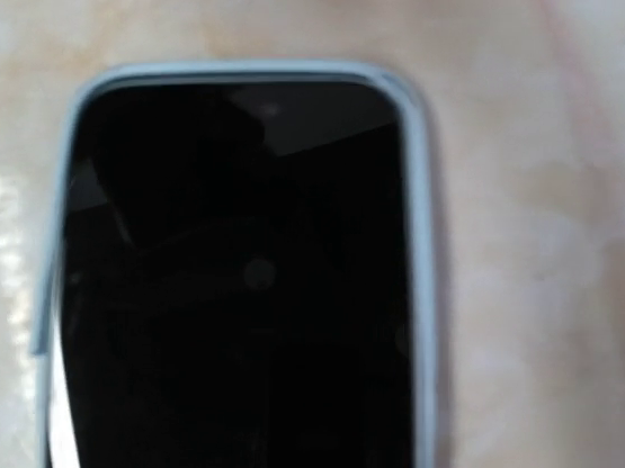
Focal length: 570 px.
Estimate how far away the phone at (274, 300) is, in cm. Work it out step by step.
Physical span ≈ 8.2 cm
Edge pixels: (42, 300), (434, 300)
Apparent span = 434 - 42 = 392 px
Depth = focal length × physical span / apparent span = 570 × 8.2 / 392 = 11.9 cm
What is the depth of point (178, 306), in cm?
11.0
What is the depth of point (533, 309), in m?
0.119
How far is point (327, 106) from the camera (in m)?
0.116
